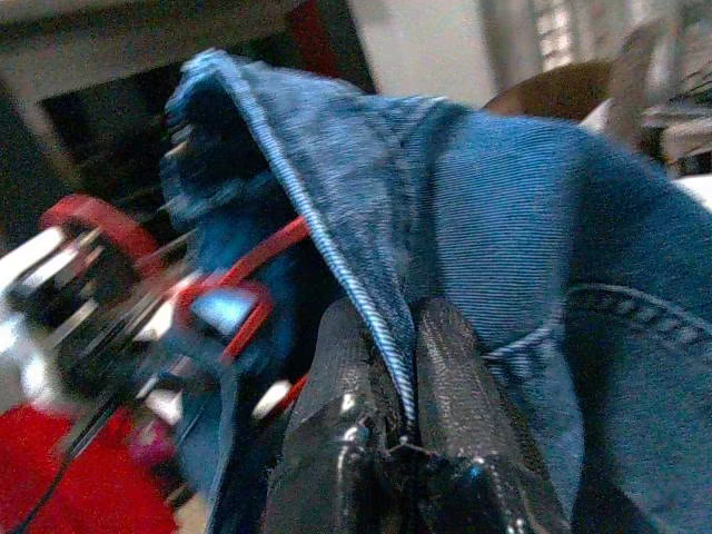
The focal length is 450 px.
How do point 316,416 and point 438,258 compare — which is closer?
point 316,416

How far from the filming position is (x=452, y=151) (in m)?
0.12

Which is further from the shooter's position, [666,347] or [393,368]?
[666,347]

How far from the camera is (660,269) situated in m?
0.12

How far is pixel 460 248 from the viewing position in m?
0.11

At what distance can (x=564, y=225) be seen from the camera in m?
0.10

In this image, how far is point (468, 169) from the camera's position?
11.9 cm

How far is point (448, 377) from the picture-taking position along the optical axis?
6.5cm

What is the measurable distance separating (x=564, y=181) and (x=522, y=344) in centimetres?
4.0

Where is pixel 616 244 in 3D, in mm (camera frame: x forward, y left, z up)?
(118, -69, 4)

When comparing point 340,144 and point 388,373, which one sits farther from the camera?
point 340,144

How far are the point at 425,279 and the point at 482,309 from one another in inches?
0.61

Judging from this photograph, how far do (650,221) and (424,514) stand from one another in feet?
0.32

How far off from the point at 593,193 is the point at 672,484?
81 millimetres

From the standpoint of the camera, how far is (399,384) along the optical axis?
0.220ft

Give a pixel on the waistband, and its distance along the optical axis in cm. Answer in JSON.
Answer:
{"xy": [367, 300], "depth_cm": 7.5}

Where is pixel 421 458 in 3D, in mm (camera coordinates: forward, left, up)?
(60, -9, -27)

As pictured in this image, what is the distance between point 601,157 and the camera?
110 mm
